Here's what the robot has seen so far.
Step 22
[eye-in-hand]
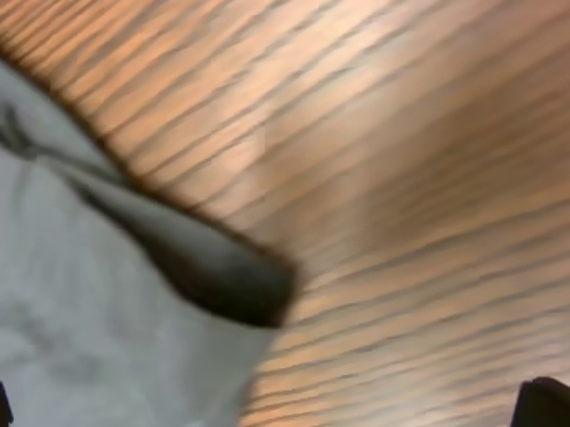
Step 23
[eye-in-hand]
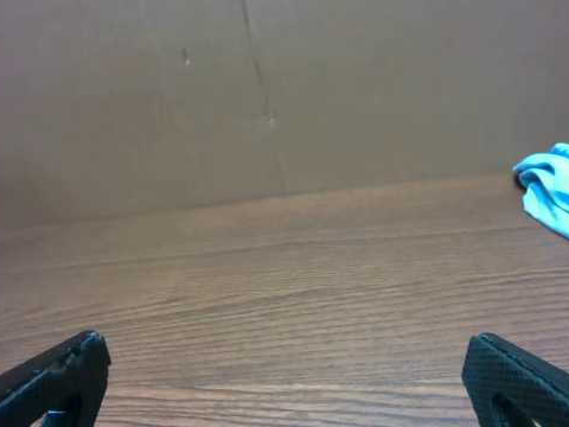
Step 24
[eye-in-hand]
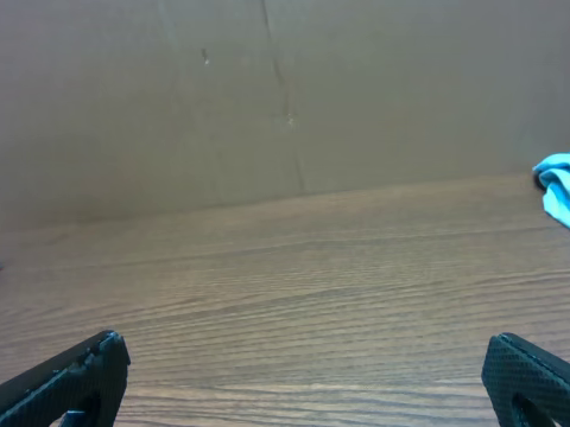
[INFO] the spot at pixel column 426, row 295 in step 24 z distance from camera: 37.0 cm
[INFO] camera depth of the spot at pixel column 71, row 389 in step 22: 24.0 cm
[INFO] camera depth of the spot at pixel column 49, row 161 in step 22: 21.3 cm
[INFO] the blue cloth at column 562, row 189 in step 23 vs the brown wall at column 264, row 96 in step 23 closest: the blue cloth
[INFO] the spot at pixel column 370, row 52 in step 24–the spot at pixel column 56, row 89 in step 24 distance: 49.0 cm
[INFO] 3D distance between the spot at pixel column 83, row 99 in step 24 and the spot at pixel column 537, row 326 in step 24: 67.4 cm
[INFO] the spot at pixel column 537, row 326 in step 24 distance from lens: 30.8 cm
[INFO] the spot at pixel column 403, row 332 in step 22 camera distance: 20.1 cm
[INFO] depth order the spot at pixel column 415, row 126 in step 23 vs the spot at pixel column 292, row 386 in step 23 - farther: the spot at pixel column 415, row 126 in step 23
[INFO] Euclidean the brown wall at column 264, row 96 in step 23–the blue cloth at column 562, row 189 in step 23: 39.8 cm
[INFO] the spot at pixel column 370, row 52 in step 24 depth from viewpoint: 52.6 cm
